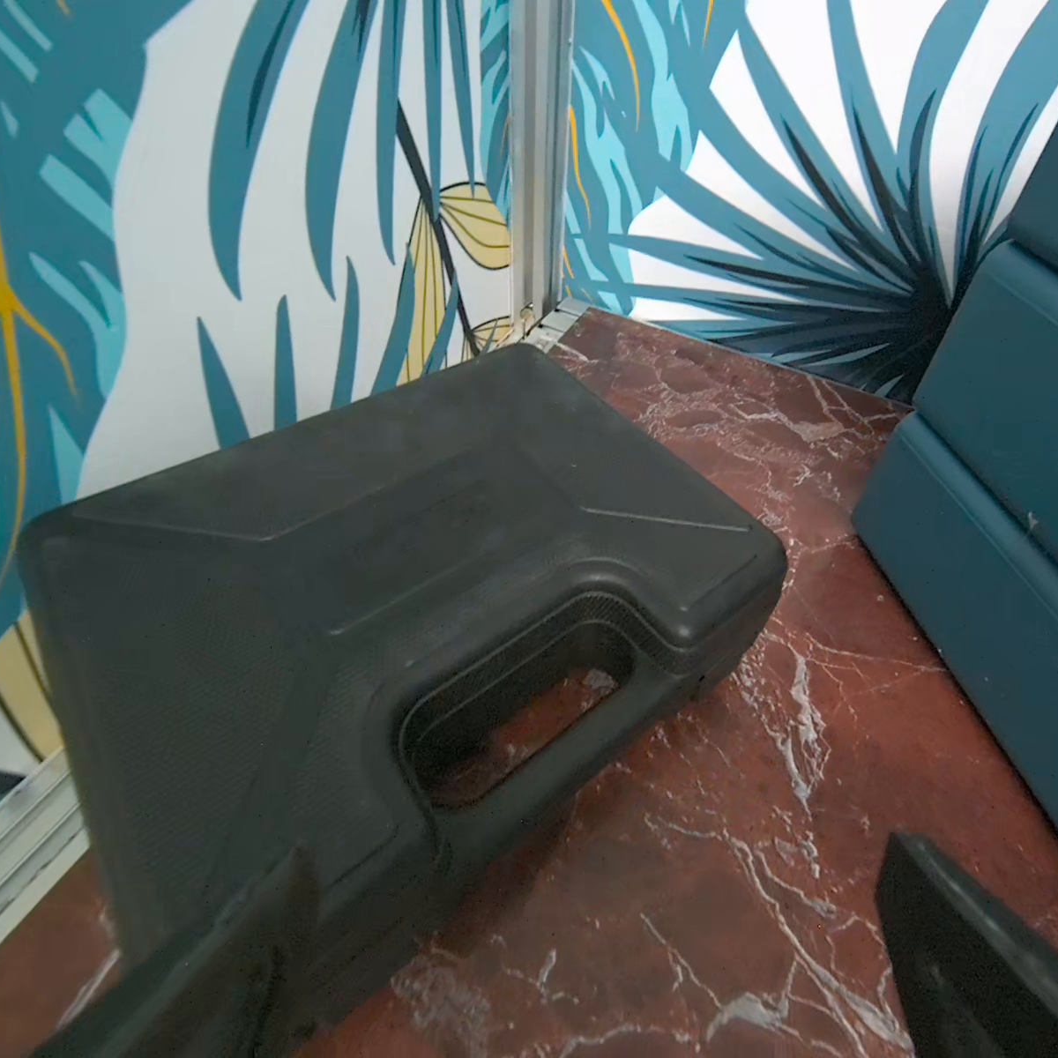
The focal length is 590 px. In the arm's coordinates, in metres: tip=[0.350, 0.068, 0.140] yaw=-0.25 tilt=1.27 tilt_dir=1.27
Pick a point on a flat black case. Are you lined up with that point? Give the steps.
Flat black case: at (346, 595)
Spot straight below the gripper: (540, 1012)
Gap right in the picture ≈ -0.077 m
Gap up in the picture ≈ 0.096 m
Picture right, in the arm's axes = (cos(yaw), sin(yaw)) = (cos(-0.25), sin(-0.25)) = (0.969, -0.247)
Picture up, in the arm's axes = (-sin(yaw), cos(yaw)) = (0.247, 0.969)
Move = gap right × picture right + gap up × picture up = -0.077 × (0.969, -0.247) + 0.096 × (0.247, 0.969) = (-0.051, 0.112) m
Target = tip + move = (0.350, 0.068) + (-0.051, 0.112) = (0.299, 0.180) m
Distance to move = √((-0.051)² + 0.112²) = 0.123 m
Lined up (within 0.02 m)? 0.123 ≥ 0.02, so no
